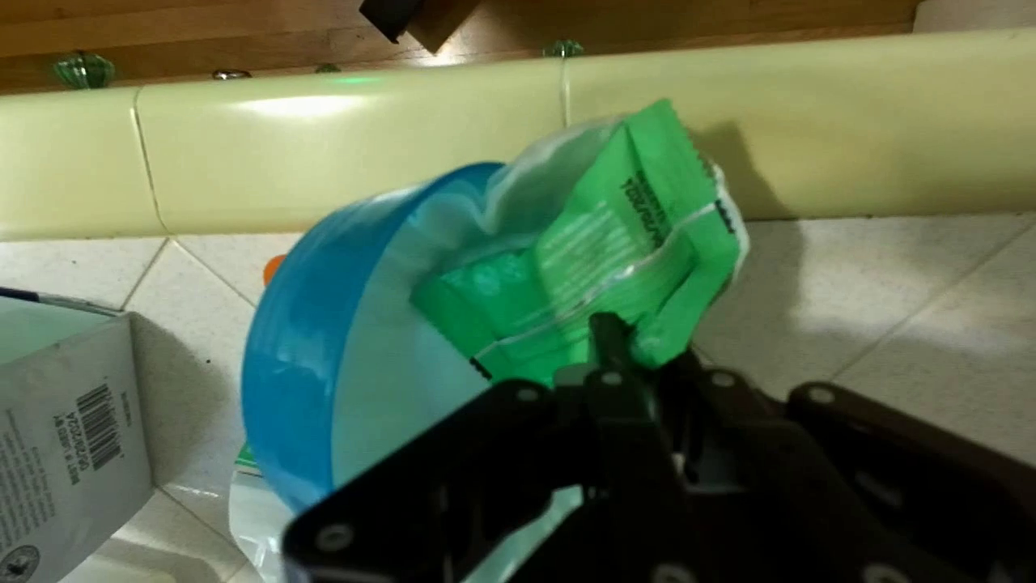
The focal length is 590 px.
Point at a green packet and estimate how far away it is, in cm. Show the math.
Location: (638, 252)
Opposite edges: (483, 372), (722, 179)
Size in the image = √((722 − 483)² + (372 − 179)²) = 307 px
Actual size ≈ 8.3 cm
Distance from the camera = focal length × actual size ÷ size in the image = 590 × 8.3 ÷ 307 = 16.0 cm
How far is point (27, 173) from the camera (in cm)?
22.7
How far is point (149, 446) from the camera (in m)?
0.266
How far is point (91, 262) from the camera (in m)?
0.240
